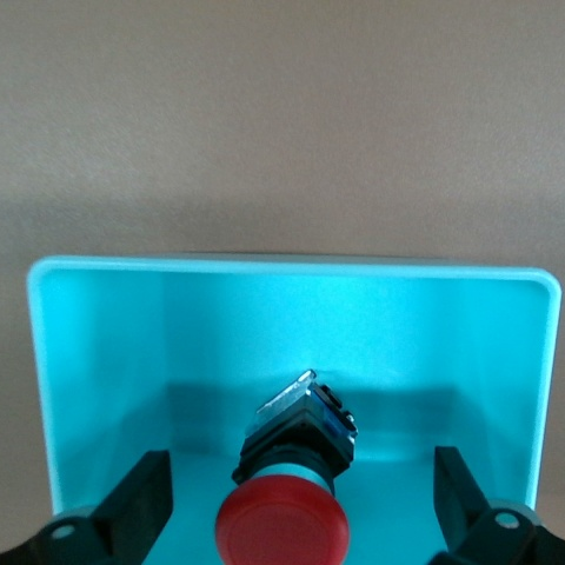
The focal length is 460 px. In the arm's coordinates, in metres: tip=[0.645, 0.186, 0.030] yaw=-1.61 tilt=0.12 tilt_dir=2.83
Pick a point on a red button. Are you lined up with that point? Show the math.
Red button: pixel (278, 520)
Where the gripper would land: (304, 460)
Offset right in the image ≈ -0.003 m
Offset up in the image ≈ 0.007 m (measured in the arm's xy plane; from this camera angle, the point appears below the landing spot)
Image right, in the arm's axes = (cos(yaw), sin(yaw)) = (cos(-1.61), sin(-1.61)) = (-0.039, -0.999)
Image up, in the arm's axes = (-sin(yaw), cos(yaw)) = (0.999, -0.039)
Move = offset right * image right + offset up * image up = -0.003 * (-0.039, -0.999) + 0.007 * (0.999, -0.039) = (0.007, 0.003) m
Target = tip + move = (0.645, 0.186) + (0.007, 0.003) = (0.652, 0.189) m
Distance to move = sqrt(0.007^2 + 0.003^2) = 0.008 m
Lined up (within 0.02 m)? 0.008 < 0.02, so yes
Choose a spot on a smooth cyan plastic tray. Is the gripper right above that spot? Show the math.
Smooth cyan plastic tray: pixel (163, 352)
Where the gripper would land: (304, 460)
Offset right in the image ≈ -0.063 m
Offset up in the image ≈ 0.029 m
Image right, in the arm's axes = (cos(yaw), sin(yaw)) = (cos(-1.61), sin(-1.61)) = (-0.039, -0.999)
Image up, in the arm's axes = (-sin(yaw), cos(yaw)) = (0.999, -0.039)
Move = offset right * image right + offset up * image up = -0.063 * (-0.039, -0.999) + 0.029 * (0.999, -0.039) = (0.031, 0.062) m
Target = tip + move = (0.645, 0.186) + (0.031, 0.062) = (0.676, 0.248) m
Distance to move = sqrt(0.031^2 + 0.062^2) = 0.069 m
Lined up (within 0.02 m)? 0.069 >= 0.02, so no
